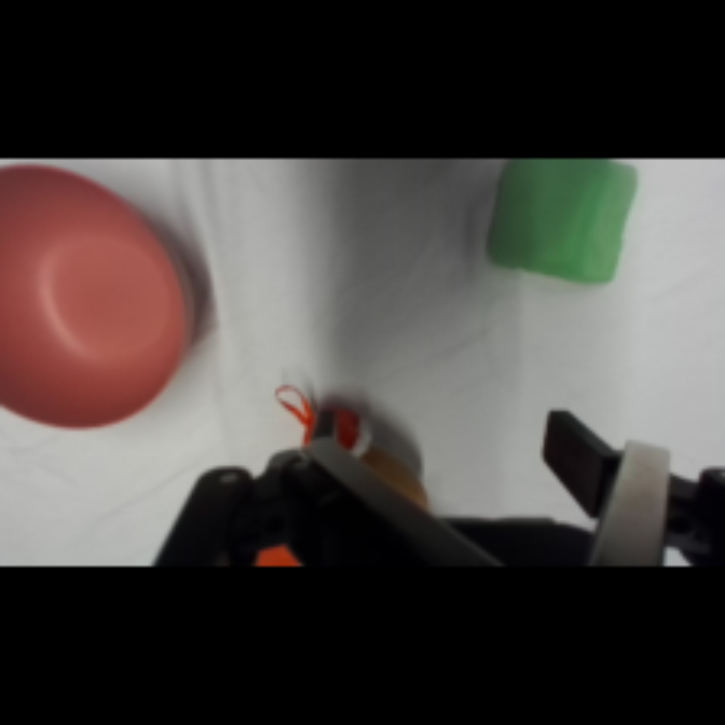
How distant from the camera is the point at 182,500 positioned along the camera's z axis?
1.193 feet

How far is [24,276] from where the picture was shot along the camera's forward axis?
0.985 feet

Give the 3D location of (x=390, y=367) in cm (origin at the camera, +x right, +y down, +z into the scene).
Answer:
(2.2, 0.0, 33.0)

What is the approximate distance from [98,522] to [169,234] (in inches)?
10.94

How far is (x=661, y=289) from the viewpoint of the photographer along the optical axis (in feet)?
1.030

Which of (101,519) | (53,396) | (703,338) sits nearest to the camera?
(53,396)

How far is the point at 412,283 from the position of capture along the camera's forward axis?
0.313 meters

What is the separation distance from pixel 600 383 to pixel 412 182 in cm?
22.8

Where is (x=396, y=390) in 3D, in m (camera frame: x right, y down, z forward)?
(0.028, 0.019, 0.335)

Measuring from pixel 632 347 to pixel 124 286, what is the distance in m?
0.417

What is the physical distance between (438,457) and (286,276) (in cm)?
20.4

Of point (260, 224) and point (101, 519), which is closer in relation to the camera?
point (260, 224)

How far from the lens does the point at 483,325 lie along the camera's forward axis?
321mm

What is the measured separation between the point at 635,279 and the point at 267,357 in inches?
12.02

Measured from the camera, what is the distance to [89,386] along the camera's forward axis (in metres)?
0.309

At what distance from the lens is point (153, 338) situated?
1.055 ft

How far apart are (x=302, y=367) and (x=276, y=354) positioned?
0.95 inches

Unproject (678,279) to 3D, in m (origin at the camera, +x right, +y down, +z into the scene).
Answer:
(0.251, -0.070, 0.312)

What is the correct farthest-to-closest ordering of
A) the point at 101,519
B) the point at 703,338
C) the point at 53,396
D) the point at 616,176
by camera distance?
the point at 101,519 > the point at 703,338 > the point at 53,396 > the point at 616,176

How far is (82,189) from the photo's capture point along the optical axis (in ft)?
0.878

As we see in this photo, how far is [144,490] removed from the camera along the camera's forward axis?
36.1 cm

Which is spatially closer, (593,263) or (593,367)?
(593,263)

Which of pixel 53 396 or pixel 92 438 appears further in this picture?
pixel 92 438
